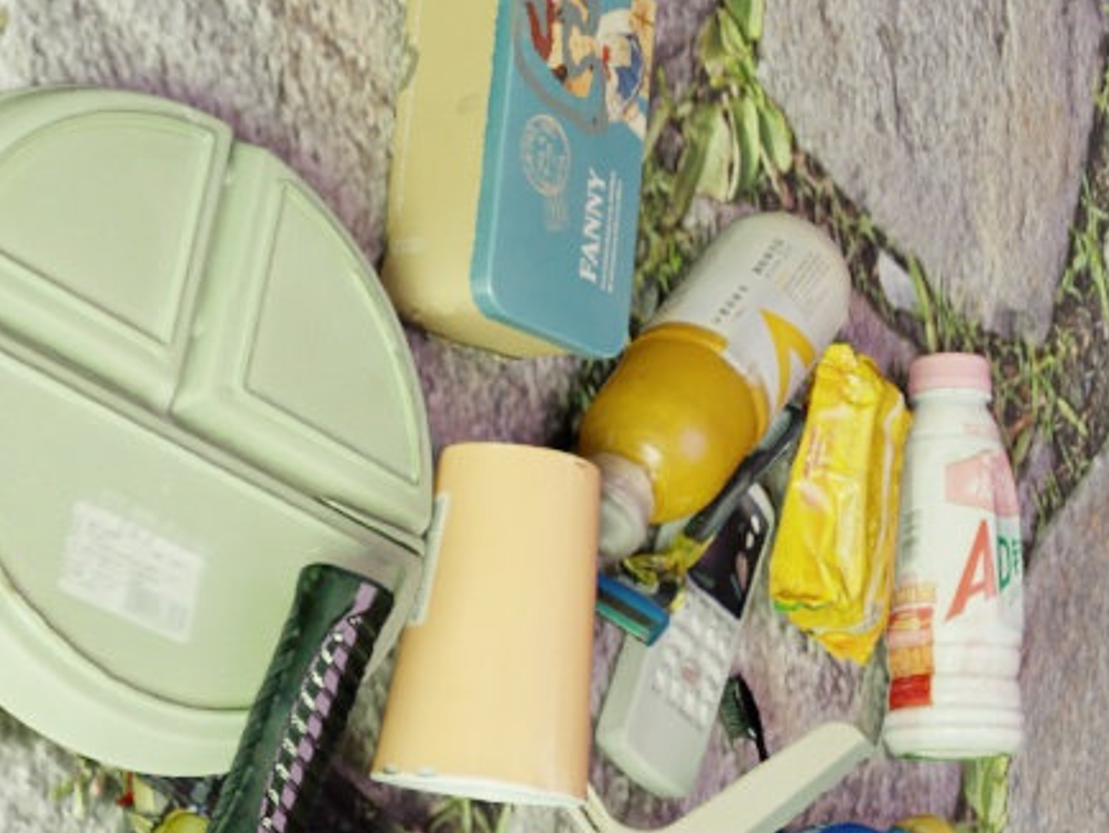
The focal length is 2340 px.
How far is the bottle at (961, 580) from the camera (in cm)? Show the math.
Edges: (953, 352), (951, 760)
Real size across the line of sight ~ 20.1 cm
Apparent size = sqrt((953 - 951)**2 + (760 - 352)**2) = 408 px
Distance = focal length * real size / apparent size = 2340 * 20.1 / 408 = 115.3 cm
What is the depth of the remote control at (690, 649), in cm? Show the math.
Edges: (760, 488), (663, 798)
Real size across the line of sight ~ 14.1 cm
Apparent size = sqrt((760 - 663)**2 + (798 - 488)**2) = 325 px
Distance = focal length * real size / apparent size = 2340 * 14.1 / 325 = 101.5 cm
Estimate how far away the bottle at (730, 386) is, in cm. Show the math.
Edges: (839, 248), (599, 554)
Real size across the line of sight ~ 16.2 cm
Apparent size = sqrt((839 - 599)**2 + (554 - 248)**2) = 389 px
Distance = focal length * real size / apparent size = 2340 * 16.2 / 389 = 97.4 cm
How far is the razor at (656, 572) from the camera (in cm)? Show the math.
Edges: (801, 405), (635, 640)
Real size across the line of sight ~ 12.2 cm
Apparent size = sqrt((801 - 635)**2 + (640 - 405)**2) = 288 px
Distance = focal length * real size / apparent size = 2340 * 12.2 / 288 = 99.1 cm
